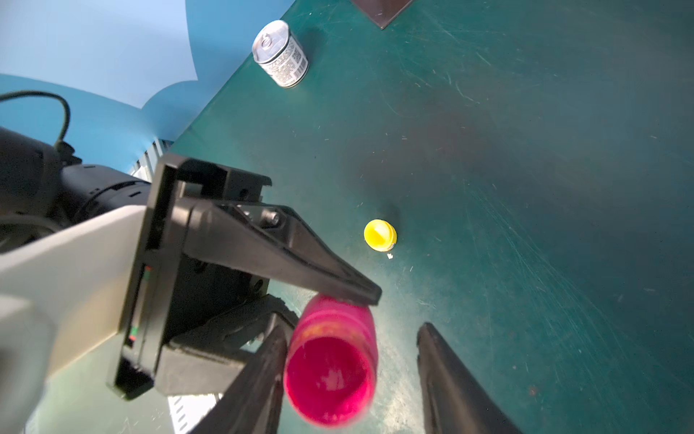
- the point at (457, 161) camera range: 29.5 centimetres
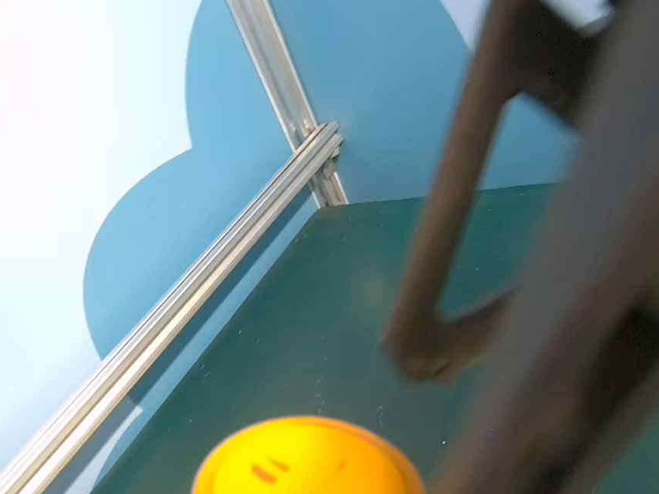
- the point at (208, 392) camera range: 51.8 centimetres
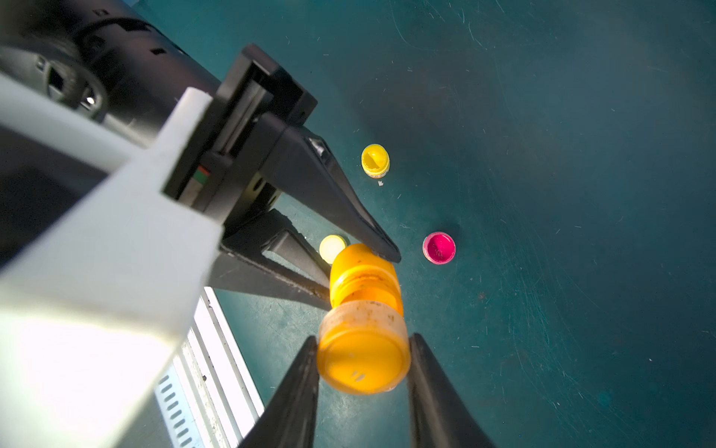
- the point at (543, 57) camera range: 30.7 centimetres
